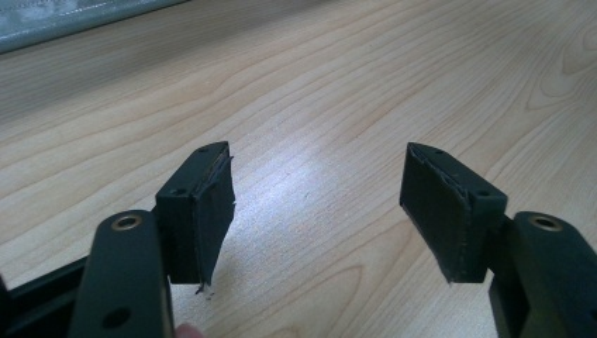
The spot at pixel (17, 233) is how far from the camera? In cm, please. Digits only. 12.2
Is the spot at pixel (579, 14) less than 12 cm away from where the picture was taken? No.
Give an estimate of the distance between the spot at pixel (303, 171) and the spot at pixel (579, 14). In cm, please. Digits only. 34.7
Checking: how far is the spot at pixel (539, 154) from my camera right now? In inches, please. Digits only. 7.8
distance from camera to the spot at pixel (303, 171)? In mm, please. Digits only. 160
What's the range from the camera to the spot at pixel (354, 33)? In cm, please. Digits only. 22.3
